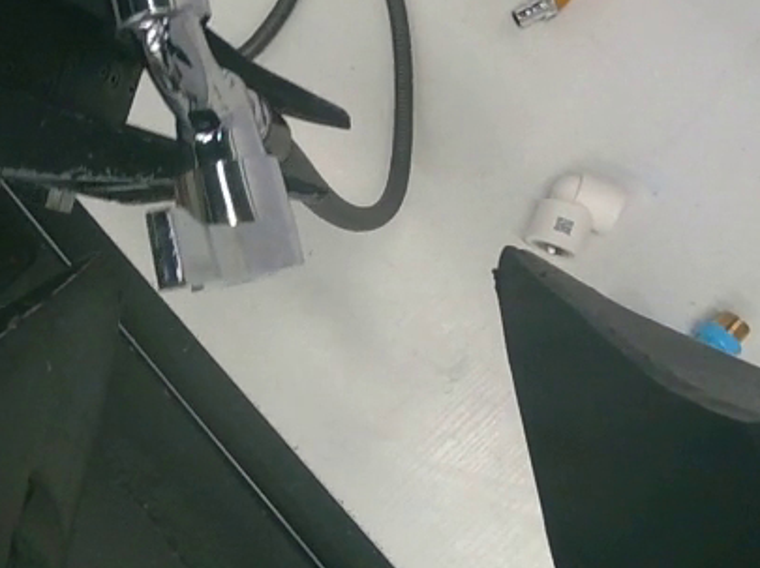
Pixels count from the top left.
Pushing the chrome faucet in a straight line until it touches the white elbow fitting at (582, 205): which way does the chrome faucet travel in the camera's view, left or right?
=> right
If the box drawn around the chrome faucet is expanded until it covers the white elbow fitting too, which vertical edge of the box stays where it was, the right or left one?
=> left
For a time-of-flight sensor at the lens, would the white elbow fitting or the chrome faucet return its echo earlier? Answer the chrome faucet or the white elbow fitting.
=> the chrome faucet
